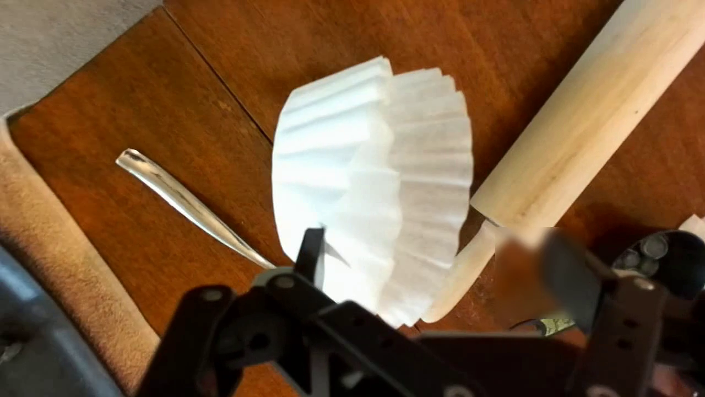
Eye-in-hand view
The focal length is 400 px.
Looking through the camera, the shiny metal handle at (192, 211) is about 295 mm away.
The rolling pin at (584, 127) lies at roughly 263 mm from the camera.
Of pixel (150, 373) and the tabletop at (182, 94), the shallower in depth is pixel (150, 373).
